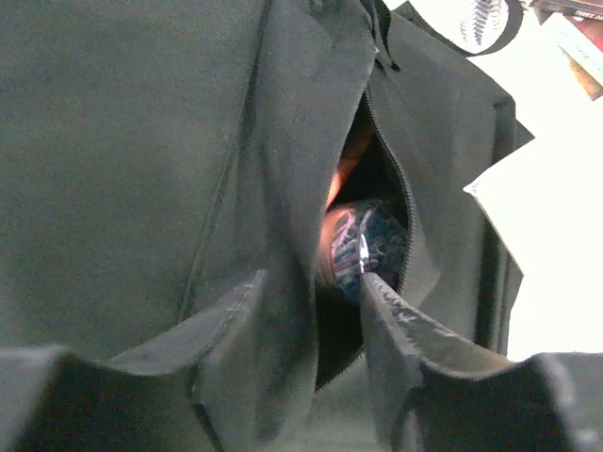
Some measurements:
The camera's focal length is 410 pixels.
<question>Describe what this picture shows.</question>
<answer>A dark fabric bag with its zip partly open shows some items inside, with blurry gripper fingers in front of it and pale objects at the upper right.</answer>
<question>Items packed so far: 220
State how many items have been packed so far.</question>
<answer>So far, 220 items have been packed.</answer>
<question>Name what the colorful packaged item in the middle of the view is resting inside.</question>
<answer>A dark, partly unzipped fabric bag</answer>
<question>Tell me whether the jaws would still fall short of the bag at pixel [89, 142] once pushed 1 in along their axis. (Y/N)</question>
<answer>Y.</answer>
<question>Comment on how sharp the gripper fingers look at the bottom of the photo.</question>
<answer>Blurry and out of focus</answer>
